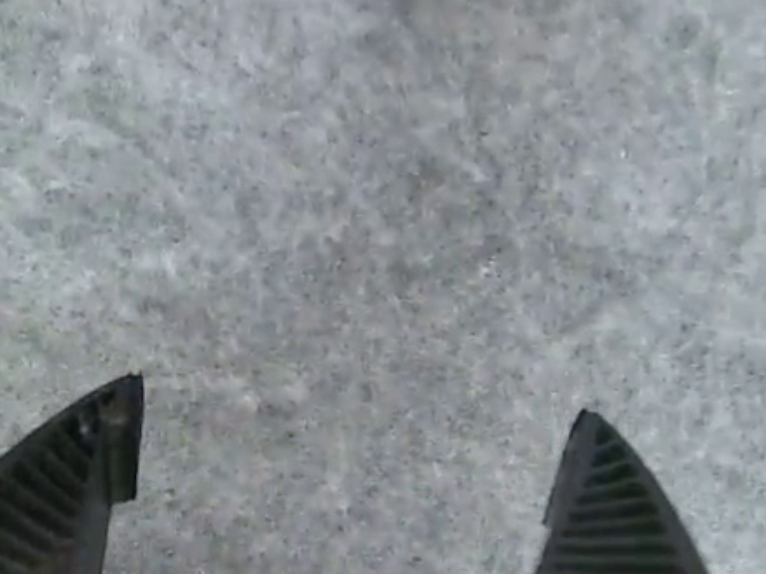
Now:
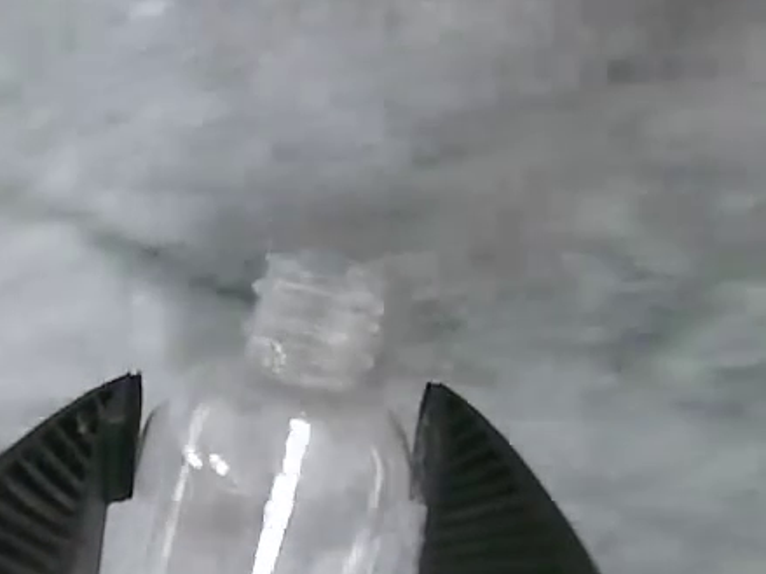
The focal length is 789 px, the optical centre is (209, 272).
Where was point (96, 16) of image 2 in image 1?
out of view
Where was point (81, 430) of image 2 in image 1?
on the gripper
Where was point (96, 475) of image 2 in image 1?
on the gripper
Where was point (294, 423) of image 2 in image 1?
out of view
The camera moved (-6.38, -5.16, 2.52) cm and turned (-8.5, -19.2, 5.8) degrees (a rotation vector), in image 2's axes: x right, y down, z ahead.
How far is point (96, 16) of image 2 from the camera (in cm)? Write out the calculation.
Match in image 1: out of view, so can't triangulate
Depth by eye ≈ 13.8 cm
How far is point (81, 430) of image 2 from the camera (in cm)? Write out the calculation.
Match in image 1: it moves with the camera, so can't triangulate
Depth by eye ≈ 11.7 cm
